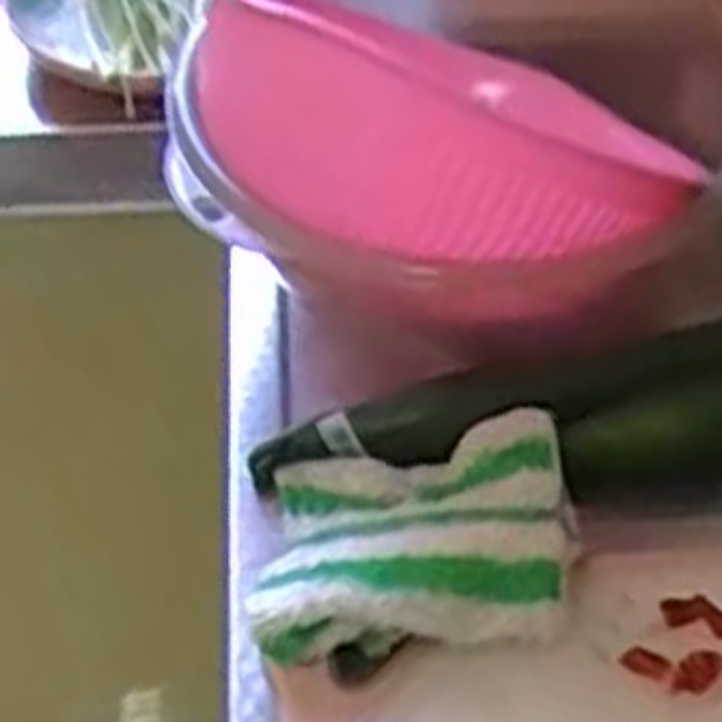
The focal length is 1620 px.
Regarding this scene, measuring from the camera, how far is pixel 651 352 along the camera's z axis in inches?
27.67

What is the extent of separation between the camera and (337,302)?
70.7 centimetres

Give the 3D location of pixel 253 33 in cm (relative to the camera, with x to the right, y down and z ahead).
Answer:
(-4.7, -14.3, 71.8)

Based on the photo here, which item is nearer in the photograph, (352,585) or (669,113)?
(352,585)

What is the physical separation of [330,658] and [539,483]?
0.378 ft

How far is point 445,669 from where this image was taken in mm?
636

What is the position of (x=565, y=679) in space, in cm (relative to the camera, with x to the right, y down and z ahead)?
(8.1, 12.6, 63.5)

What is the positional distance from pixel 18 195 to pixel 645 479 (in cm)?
46.6

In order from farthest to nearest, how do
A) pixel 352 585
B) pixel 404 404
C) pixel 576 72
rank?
pixel 576 72, pixel 404 404, pixel 352 585

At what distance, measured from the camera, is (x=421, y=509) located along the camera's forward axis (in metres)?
0.69

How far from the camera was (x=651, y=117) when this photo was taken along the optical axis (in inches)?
34.56

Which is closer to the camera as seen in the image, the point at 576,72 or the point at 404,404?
the point at 404,404

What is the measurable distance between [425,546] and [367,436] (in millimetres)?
72

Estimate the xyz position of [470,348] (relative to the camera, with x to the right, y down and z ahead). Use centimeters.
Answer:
(4.9, -0.6, 72.5)

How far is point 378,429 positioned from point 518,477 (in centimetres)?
7.1

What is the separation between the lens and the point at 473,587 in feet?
2.14

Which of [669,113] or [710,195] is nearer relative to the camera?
[710,195]

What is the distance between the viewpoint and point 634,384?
0.71 meters

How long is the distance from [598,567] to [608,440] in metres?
0.08

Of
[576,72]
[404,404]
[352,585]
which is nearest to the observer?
[352,585]

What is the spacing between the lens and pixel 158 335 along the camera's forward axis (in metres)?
1.32

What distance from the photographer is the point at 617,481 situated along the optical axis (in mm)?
728

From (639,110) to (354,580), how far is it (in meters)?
0.35
